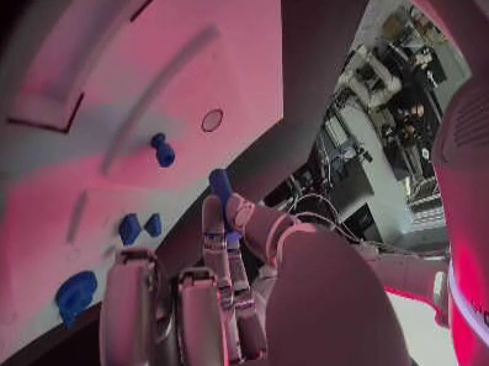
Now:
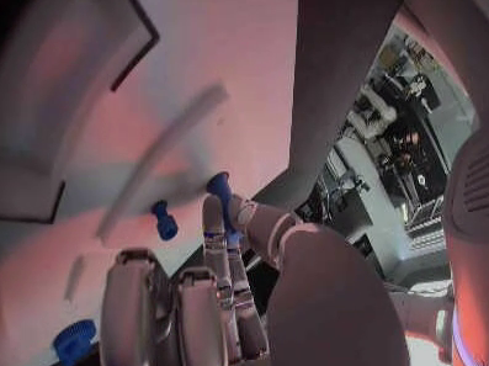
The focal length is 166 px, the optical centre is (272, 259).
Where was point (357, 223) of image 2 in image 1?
[358, 193]
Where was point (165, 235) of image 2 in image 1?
[163, 162]
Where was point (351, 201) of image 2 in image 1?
[352, 170]
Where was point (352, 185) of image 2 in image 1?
[354, 153]
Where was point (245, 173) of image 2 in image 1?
[239, 118]
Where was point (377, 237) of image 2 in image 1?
[378, 208]
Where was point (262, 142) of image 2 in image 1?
[255, 86]
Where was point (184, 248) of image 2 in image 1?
[182, 195]
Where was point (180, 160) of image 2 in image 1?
[178, 94]
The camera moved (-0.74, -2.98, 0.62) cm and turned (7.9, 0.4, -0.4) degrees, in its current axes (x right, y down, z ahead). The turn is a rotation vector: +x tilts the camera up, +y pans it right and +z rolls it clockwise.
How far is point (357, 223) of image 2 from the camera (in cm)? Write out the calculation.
Match in image 1: (358, 193)
Lens distortion: too large to triangulate
Estimated depth ≈ 137.4 cm
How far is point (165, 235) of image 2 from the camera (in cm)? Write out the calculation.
Match in image 1: (163, 162)
Lens distortion: too large to triangulate
Estimated depth ≈ 9.5 cm
